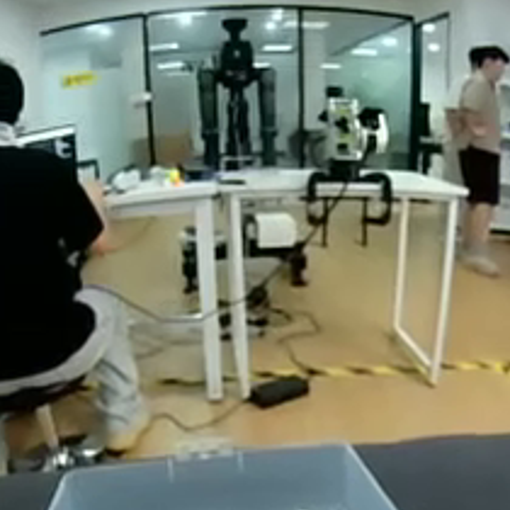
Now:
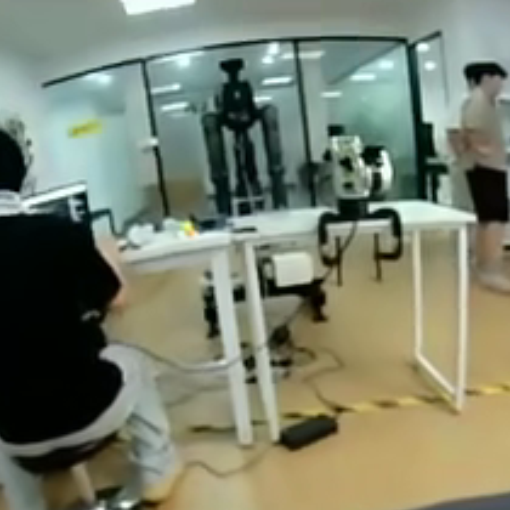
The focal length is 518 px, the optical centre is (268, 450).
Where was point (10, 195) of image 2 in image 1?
[3, 126]
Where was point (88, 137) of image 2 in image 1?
[81, 88]
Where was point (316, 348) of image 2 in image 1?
[293, 311]
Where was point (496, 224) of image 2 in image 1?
[485, 206]
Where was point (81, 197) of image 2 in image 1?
[69, 141]
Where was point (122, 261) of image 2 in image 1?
[106, 204]
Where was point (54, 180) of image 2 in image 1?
[43, 124]
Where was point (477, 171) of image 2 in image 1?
[470, 151]
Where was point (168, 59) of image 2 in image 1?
[170, 16]
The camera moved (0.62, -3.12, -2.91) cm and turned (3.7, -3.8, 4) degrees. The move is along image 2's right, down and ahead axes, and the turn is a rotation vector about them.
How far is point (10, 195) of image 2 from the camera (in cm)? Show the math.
Match in image 1: (3, 126)
Lens distortion: too large to triangulate
Depth by eye ≈ 99.3 cm
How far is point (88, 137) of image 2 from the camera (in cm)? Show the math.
Match in image 1: (81, 88)
Lens distortion: too large to triangulate
Depth by eye ≈ 456.5 cm
